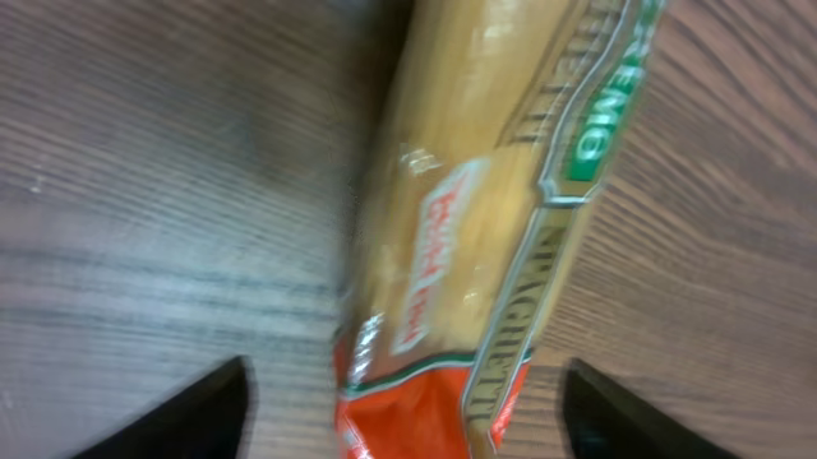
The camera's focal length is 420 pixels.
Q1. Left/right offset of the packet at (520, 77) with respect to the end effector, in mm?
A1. right by 23 mm

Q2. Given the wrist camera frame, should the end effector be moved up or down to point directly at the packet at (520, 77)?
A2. up

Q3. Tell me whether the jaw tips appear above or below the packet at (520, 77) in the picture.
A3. below

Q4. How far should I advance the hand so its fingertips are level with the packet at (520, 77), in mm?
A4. ~15 mm

